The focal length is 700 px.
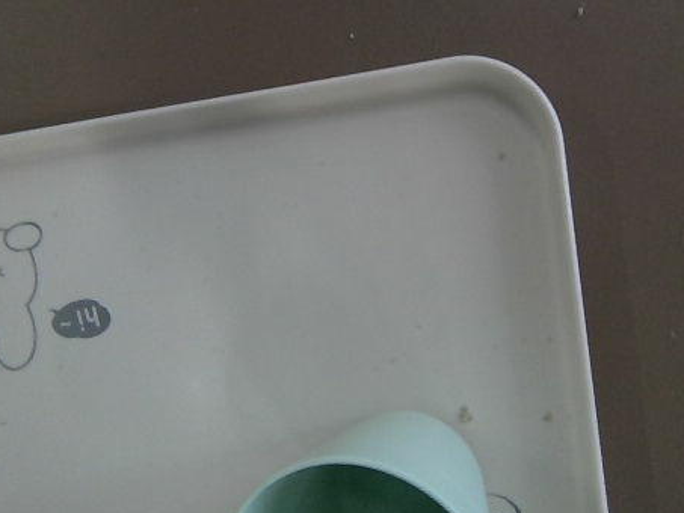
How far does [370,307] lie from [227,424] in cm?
7.7

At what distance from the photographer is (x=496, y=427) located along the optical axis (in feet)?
0.852

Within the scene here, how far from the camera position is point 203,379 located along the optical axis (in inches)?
11.41

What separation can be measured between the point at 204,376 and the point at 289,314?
0.147 feet

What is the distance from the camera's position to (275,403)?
0.282 m

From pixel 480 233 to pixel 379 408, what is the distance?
7.8 centimetres

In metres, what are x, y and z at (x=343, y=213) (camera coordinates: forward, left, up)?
(0.270, -0.001, 0.017)

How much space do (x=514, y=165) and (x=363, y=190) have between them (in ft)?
0.189

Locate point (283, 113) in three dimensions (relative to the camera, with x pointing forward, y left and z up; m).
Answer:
(0.273, 0.023, 0.056)

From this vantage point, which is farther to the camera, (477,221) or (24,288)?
(24,288)

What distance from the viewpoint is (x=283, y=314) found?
0.916 feet

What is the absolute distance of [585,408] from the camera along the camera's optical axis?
25.1 cm

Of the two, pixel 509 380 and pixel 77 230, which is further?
pixel 77 230

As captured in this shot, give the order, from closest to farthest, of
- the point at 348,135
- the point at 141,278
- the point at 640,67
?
the point at 640,67
the point at 348,135
the point at 141,278

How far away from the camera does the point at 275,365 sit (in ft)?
0.923

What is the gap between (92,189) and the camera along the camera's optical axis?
0.978 ft

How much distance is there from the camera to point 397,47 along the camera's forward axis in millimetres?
262

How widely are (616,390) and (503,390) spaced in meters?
0.040

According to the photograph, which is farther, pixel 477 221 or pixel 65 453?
pixel 65 453

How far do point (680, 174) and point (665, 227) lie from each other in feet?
0.063

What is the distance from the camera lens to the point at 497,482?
10.27 inches

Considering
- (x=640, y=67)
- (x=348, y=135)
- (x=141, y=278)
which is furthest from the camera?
(x=141, y=278)

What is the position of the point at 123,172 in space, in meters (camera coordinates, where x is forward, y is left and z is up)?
(0.294, 0.091, 0.035)
